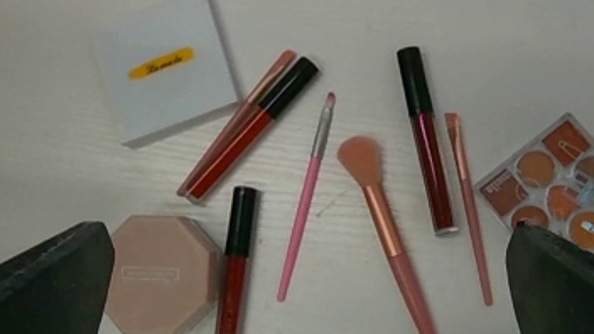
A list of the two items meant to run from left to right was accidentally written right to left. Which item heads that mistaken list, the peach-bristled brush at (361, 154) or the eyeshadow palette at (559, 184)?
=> the eyeshadow palette
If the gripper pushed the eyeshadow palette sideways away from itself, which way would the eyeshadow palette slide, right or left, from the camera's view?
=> right
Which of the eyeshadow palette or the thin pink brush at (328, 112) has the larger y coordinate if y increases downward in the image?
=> the eyeshadow palette
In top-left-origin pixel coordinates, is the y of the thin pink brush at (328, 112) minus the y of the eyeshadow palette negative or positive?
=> negative
